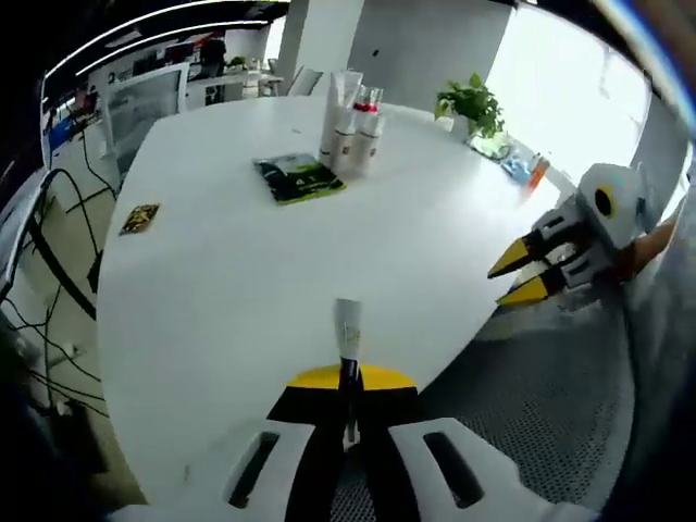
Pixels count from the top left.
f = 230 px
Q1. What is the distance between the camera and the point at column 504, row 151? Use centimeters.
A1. ~95.6 cm.

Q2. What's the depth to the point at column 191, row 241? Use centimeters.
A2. ~23.0 cm.

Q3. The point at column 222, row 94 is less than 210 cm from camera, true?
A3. No.

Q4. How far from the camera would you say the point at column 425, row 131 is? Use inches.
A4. ~33.5 in.

